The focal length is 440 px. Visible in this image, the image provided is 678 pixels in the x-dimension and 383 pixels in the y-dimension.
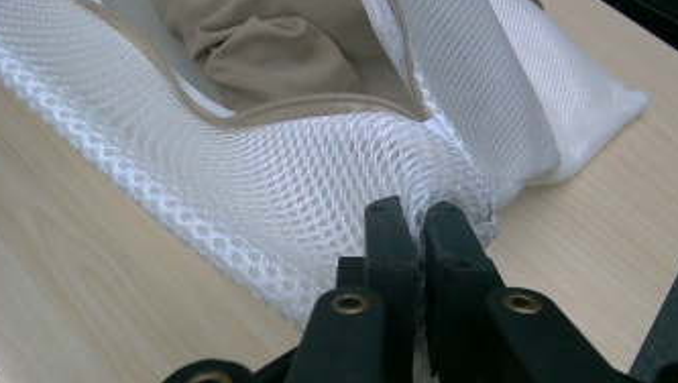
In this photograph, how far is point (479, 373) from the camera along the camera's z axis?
0.074 meters

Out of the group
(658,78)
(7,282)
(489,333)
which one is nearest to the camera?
(489,333)

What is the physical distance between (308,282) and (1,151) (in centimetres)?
28.4

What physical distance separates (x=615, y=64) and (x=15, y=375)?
52.4 cm

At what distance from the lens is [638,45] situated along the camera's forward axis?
43.6 cm

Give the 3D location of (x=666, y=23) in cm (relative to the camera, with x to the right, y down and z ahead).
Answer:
(66.8, -34.3, 86.1)

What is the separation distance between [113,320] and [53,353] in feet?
0.103

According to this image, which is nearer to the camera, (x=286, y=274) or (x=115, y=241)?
(x=286, y=274)

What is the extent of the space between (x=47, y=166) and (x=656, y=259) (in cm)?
43.6

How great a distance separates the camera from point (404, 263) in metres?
0.078

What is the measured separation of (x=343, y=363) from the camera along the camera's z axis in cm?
5.7

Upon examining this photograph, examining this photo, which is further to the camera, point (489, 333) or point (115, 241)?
point (115, 241)

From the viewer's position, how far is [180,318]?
0.261m

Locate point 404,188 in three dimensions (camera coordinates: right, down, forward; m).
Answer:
(0.018, -0.001, 0.120)

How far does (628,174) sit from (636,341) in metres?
0.142

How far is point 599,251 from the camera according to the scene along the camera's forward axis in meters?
0.315

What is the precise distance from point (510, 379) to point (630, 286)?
31.3 centimetres

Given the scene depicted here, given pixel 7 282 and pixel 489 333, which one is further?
pixel 7 282

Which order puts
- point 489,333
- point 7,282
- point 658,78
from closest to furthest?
1. point 489,333
2. point 7,282
3. point 658,78

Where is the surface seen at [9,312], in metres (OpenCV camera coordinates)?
(-0.182, 0.067, 0.255)

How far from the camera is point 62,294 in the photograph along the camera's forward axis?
262 millimetres

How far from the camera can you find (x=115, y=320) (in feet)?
0.844

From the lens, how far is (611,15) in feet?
1.487
